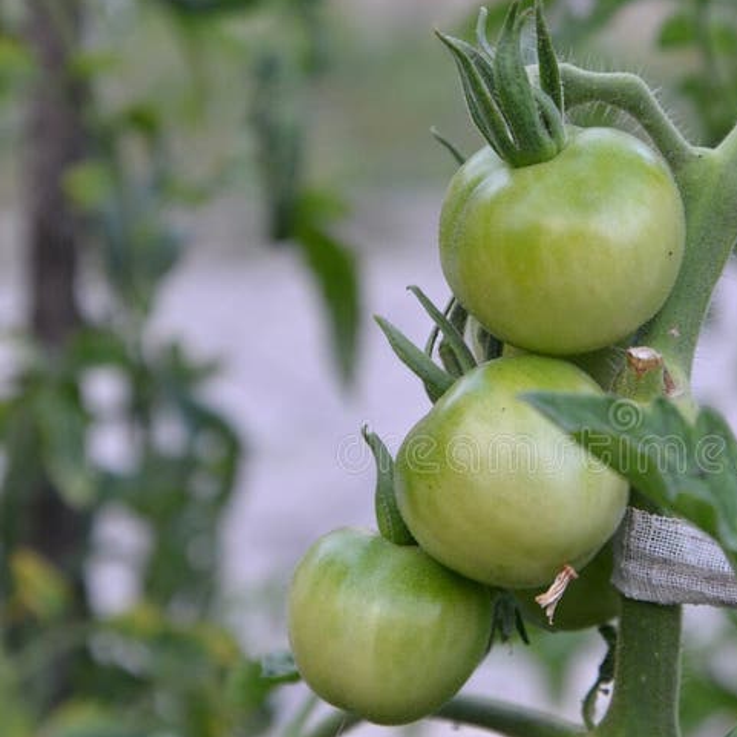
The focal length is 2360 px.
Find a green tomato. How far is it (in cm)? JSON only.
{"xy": [564, 242], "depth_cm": 48.9}
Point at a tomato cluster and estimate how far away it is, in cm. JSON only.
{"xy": [480, 437], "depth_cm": 48.3}
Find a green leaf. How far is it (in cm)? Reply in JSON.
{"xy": [681, 466], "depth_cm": 45.8}
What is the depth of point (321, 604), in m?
0.511
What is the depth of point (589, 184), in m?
0.494
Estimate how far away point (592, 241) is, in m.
0.488
